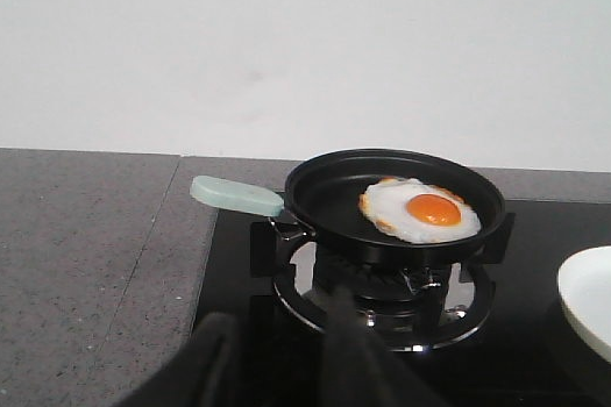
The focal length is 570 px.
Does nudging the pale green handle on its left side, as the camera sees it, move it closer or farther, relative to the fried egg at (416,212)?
closer
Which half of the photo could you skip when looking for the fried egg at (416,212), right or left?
left
